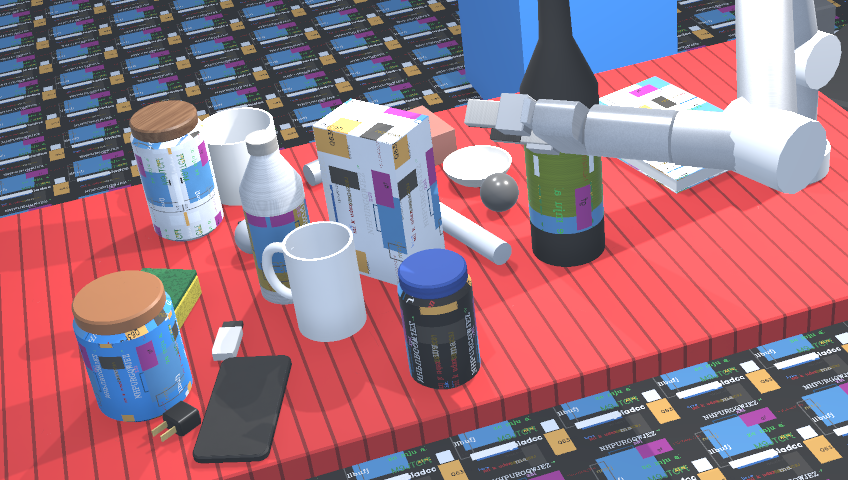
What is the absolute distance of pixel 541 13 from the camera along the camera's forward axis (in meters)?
1.195

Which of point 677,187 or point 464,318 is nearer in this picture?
point 464,318

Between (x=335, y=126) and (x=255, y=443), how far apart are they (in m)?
0.324

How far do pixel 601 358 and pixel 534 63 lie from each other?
28.5cm

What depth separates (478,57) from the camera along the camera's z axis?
3.175 metres

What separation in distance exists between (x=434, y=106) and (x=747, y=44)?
2246 millimetres

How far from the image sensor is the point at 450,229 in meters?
1.369

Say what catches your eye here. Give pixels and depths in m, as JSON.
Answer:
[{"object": "bottle", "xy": [271, 205], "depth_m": 1.251}, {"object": "box", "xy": [380, 183], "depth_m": 1.255}]

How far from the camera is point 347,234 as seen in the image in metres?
1.244

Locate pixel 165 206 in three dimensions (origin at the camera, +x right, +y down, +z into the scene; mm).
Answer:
(-283, -37, 1410)

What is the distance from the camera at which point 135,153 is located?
54.84 inches

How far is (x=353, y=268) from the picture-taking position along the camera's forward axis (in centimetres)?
123.2

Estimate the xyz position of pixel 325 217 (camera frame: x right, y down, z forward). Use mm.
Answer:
(-111, -25, 1449)

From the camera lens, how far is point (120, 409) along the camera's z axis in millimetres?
1169

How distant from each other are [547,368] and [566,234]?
0.169m

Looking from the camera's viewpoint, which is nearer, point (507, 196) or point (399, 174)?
point (399, 174)

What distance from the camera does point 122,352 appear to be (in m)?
1.132
